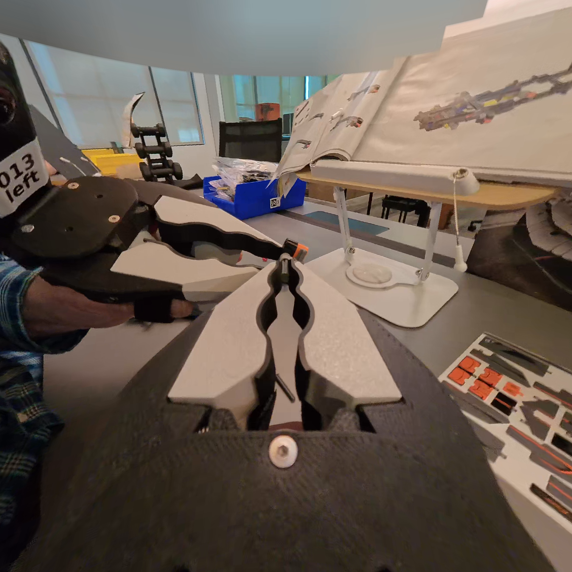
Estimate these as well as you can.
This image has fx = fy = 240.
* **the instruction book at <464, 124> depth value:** 255 mm.
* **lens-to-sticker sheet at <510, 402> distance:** 218 mm.
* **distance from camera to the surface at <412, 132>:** 287 mm.
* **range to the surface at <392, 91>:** 327 mm.
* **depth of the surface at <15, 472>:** 149 mm.
